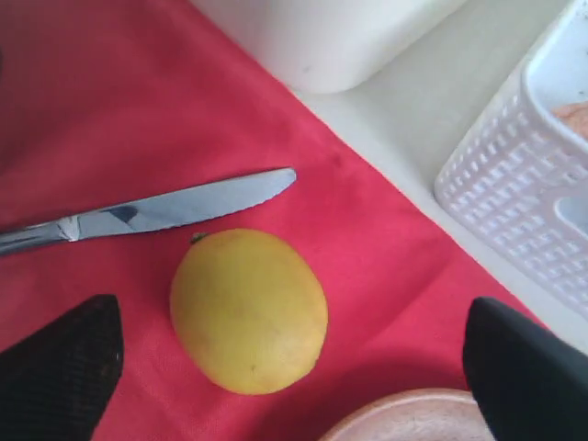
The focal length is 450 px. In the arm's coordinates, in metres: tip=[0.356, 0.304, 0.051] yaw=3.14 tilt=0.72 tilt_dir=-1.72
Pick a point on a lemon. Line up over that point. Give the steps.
Lemon: pixel (250, 303)
Going straight down, the gripper lands at: (283, 336)
Gap right in the image: about -0.011 m
Gap up in the image: about 0.009 m
Image right, in the arm's axes = (cos(yaw), sin(yaw)) = (cos(3.14), sin(3.14)) = (-1.000, 0.002)
Image up, in the arm's axes = (-sin(yaw), cos(yaw)) = (-0.002, -1.000)
Move = gap right * image right + gap up * image up = -0.011 * (-1.000, 0.002) + 0.009 * (-0.002, -1.000) = (0.011, -0.009) m
Target = tip + move = (0.356, 0.304) + (0.011, -0.009) = (0.367, 0.295) m
Length of the move = sqrt(0.011^2 + (-0.009)^2) = 0.014 m
Lined up before the move (within 0.02 m)? 0.014 < 0.02, so yes
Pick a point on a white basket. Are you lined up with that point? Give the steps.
White basket: pixel (513, 183)
Going straight down, the gripper lands at: (283, 336)
Gap right in the image: about 0.091 m
Gap up in the image: about 0.060 m
Image right, in the arm's axes = (cos(yaw), sin(yaw)) = (cos(3.14), sin(3.14)) = (-1.000, 0.002)
Image up, in the arm's axes = (-sin(yaw), cos(yaw)) = (-0.002, -1.000)
Move = gap right * image right + gap up * image up = 0.091 * (-1.000, 0.002) + 0.060 * (-0.002, -1.000) = (-0.091, -0.060) m
Target = tip + move = (0.356, 0.304) + (-0.091, -0.060) = (0.265, 0.244) m
Length of the move = sqrt((-0.091)^2 + (-0.060)^2) = 0.109 m
Lined up (within 0.02 m)? 0.109 >= 0.02, so no
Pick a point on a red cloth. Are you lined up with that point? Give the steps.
Red cloth: pixel (130, 100)
Going straight down, the gripper lands at: (283, 336)
Gap right in the image: about -0.070 m
Gap up in the image: about 0.112 m
Image right, in the arm's axes = (cos(yaw), sin(yaw)) = (cos(3.14), sin(3.14)) = (-1.000, 0.002)
Image up, in the arm's axes = (-sin(yaw), cos(yaw)) = (-0.002, -1.000)
Move = gap right * image right + gap up * image up = -0.070 * (-1.000, 0.002) + 0.112 * (-0.002, -1.000) = (0.070, -0.112) m
Target = tip + move = (0.356, 0.304) + (0.070, -0.112) = (0.426, 0.192) m
Length of the move = sqrt(0.070^2 + (-0.112)^2) = 0.132 m
Lined up (within 0.02 m)? 0.132 >= 0.02, so no
